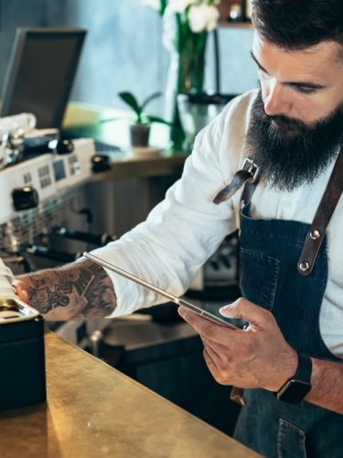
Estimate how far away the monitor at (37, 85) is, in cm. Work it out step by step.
Opposite edges: (64, 28), (37, 128)
Physical size ≈ 34.3 cm
Apparent size = √((64 − 37)² + (128 − 28)²) = 104 px
Focal length ≈ 970 px
Depth = focal length × physical size / apparent size = 970 × 34.3 / 104 = 319.9 cm
